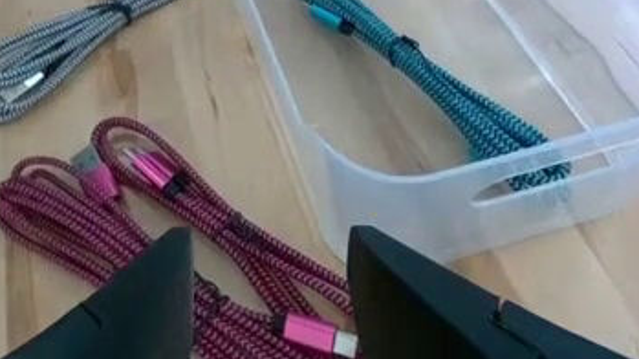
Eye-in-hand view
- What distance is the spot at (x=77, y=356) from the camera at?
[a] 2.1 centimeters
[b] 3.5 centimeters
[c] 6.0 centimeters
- c
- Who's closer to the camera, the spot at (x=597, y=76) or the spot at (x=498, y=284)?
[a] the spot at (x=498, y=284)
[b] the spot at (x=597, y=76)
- a
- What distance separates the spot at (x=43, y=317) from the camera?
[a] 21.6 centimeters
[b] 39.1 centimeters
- a
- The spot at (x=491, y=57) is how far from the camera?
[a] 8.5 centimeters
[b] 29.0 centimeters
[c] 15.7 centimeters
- b
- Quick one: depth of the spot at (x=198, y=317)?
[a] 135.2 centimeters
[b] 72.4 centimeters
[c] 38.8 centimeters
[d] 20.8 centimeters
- d
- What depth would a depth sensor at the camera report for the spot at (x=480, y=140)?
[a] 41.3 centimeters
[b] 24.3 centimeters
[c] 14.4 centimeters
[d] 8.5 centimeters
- b
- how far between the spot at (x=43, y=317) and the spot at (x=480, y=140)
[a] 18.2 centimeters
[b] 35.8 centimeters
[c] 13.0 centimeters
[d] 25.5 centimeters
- a
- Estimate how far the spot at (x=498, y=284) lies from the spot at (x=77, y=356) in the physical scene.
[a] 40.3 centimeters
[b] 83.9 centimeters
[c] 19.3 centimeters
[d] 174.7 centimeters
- c
